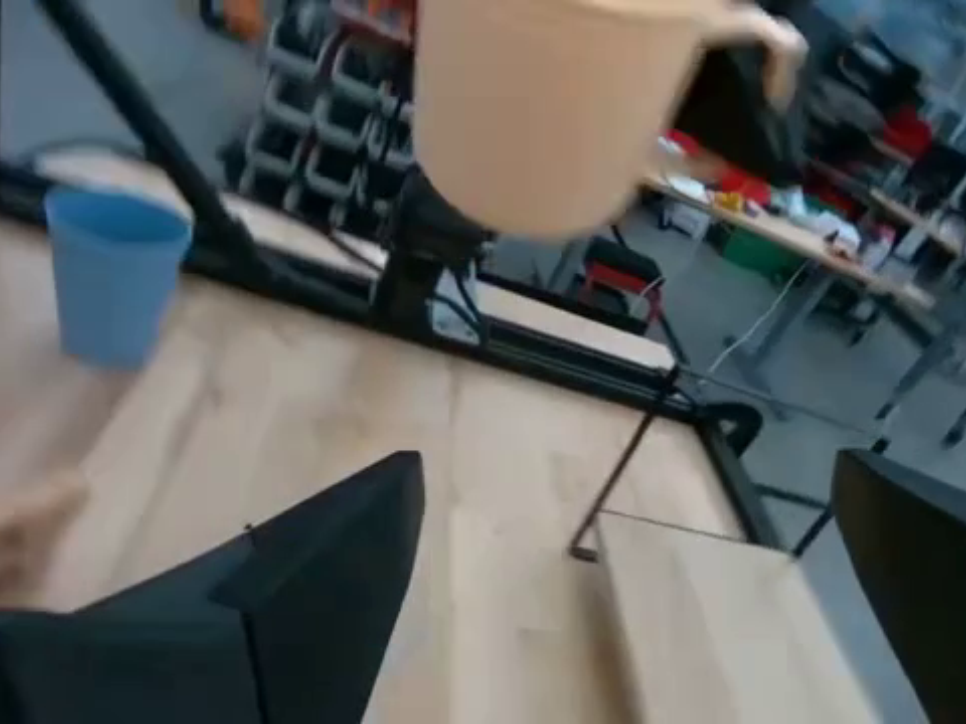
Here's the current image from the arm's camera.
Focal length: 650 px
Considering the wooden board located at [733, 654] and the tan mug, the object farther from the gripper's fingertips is the wooden board.
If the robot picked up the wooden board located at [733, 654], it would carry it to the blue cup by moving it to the left in the frame.
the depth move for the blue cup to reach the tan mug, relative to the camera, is closer
